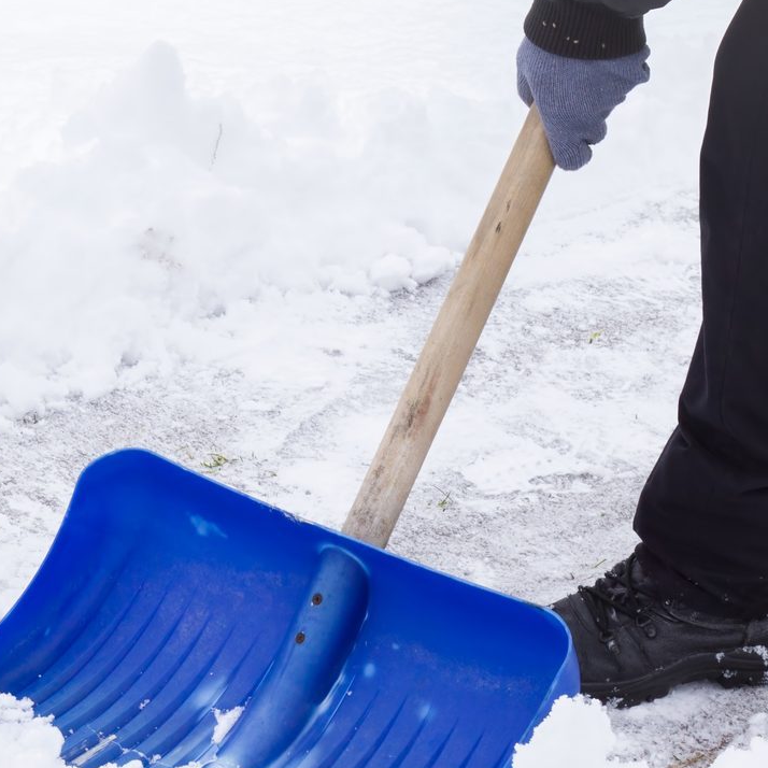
Q: What width must the gripper clear to close on the gray knit glove?
A: 0.11m
Q: Depth to the snow shovel, please.
A: 2.24m
Q: Give an estimate of the overall length of the black knit cuff.
A: 0.12m
Q: If I'm looking through this camera, how far away is the wooden shovel handle?
A: 2.29m
